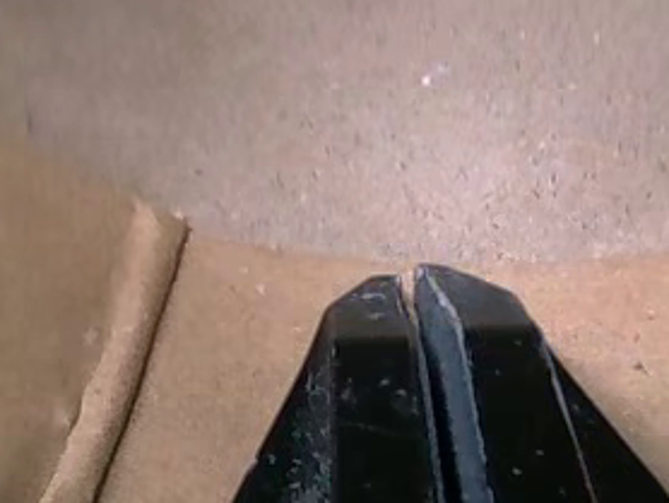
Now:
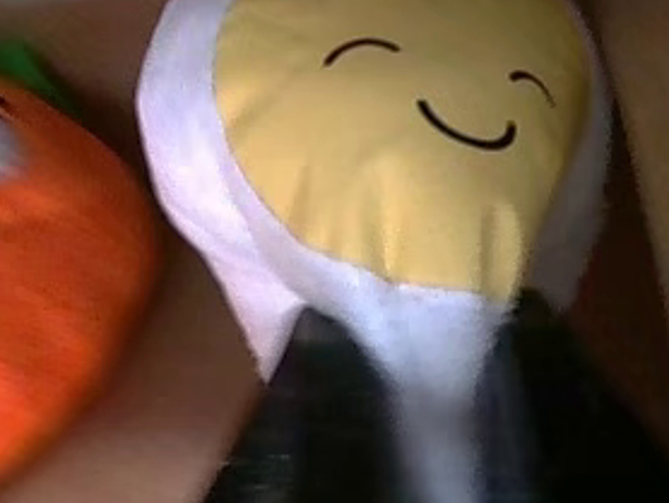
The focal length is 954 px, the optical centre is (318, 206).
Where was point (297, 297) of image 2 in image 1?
moved
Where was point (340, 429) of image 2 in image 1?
on the gripper
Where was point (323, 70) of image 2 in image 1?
out of view
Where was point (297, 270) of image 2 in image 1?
moved
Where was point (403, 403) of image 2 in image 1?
moved
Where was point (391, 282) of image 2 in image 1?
moved
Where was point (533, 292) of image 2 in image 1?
on the gripper
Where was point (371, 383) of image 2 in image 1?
on the gripper
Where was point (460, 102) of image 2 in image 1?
out of view
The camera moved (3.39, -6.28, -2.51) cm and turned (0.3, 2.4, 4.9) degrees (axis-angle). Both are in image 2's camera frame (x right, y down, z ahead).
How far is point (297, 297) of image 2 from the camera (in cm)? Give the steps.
In image 1: it moved, so can't triangulate
Depth: about 8.6 cm
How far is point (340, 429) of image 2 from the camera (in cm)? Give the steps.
In image 1: it moves with the camera, so can't triangulate
Depth: about 7.2 cm
